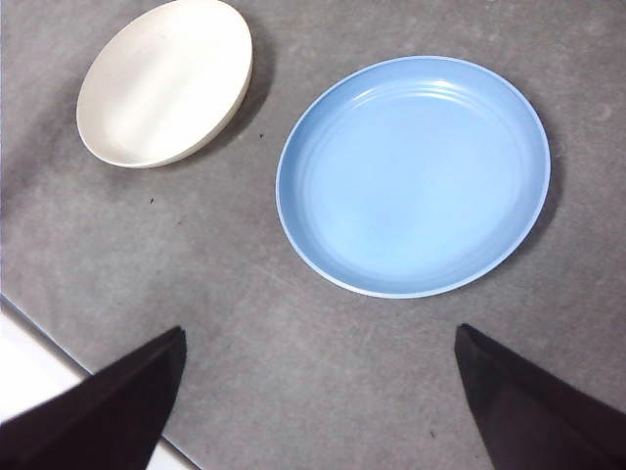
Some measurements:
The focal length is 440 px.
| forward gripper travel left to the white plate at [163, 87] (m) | 0.39 |
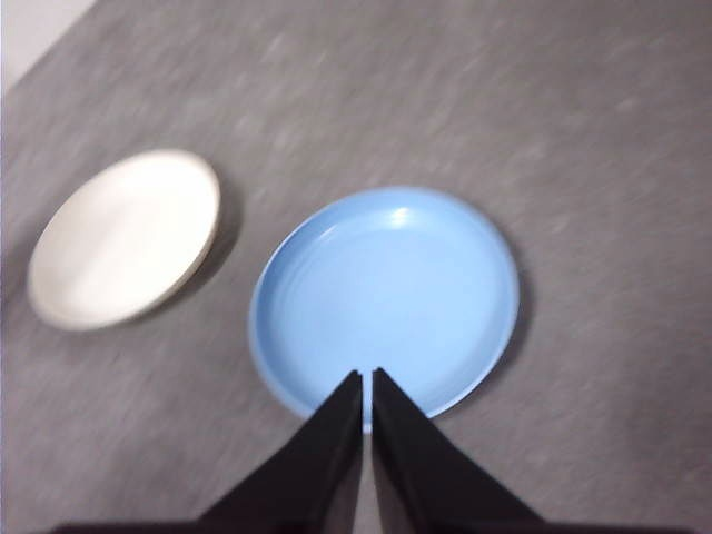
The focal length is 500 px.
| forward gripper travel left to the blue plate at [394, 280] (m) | 0.26 |
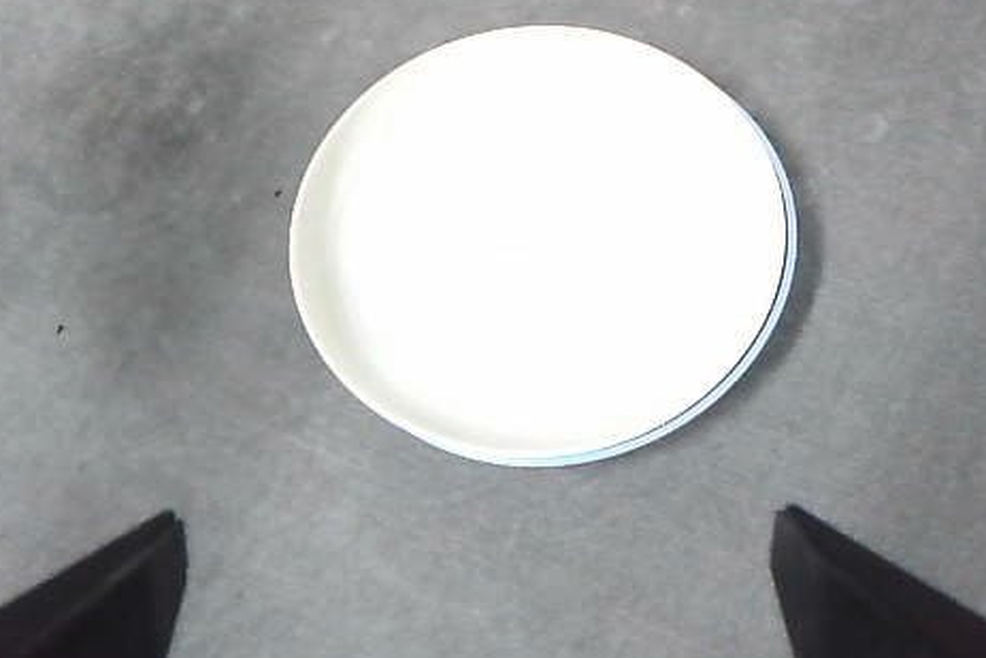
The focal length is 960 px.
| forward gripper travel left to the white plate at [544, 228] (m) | 0.30 |
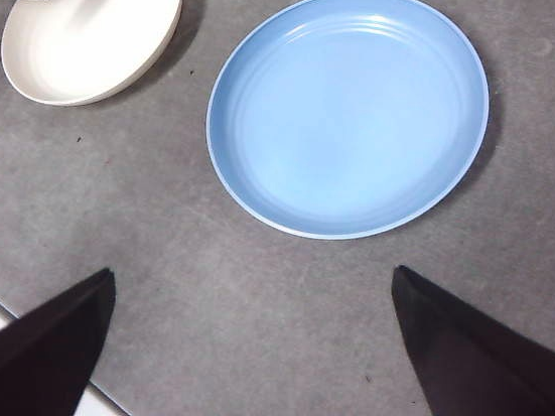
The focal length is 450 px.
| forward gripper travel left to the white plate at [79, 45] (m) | 0.37 |
